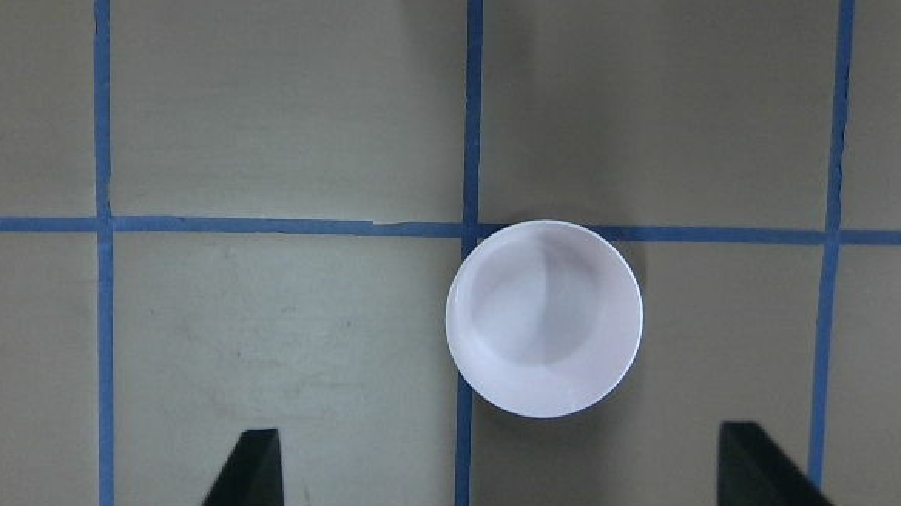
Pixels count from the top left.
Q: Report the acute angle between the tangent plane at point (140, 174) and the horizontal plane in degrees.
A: 0
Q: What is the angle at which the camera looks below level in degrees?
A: 80
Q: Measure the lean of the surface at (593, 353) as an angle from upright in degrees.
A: 22
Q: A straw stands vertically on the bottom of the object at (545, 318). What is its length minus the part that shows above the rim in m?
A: 0.042
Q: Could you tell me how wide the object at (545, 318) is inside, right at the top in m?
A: 0.109
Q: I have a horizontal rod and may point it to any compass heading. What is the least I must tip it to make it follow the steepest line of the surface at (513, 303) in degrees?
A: 1
